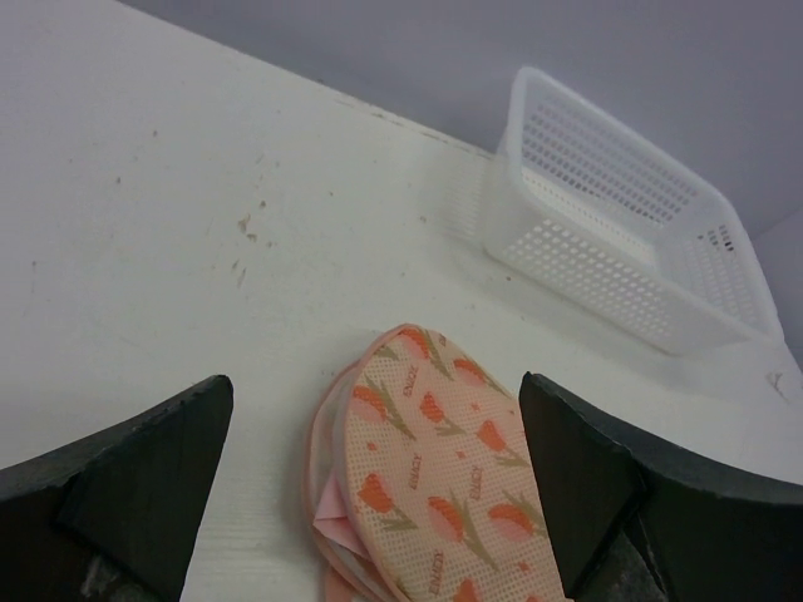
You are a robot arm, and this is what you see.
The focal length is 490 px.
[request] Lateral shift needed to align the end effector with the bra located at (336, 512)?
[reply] I'd say 3.1cm to the left.
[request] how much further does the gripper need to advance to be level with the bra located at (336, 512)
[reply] Roughly 1.1cm ahead of the tips.
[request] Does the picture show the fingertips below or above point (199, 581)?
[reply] The fingertips appear above point (199, 581) in the picture.
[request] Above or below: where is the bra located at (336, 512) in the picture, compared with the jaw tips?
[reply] The bra located at (336, 512) appears below the jaw tips in the picture.
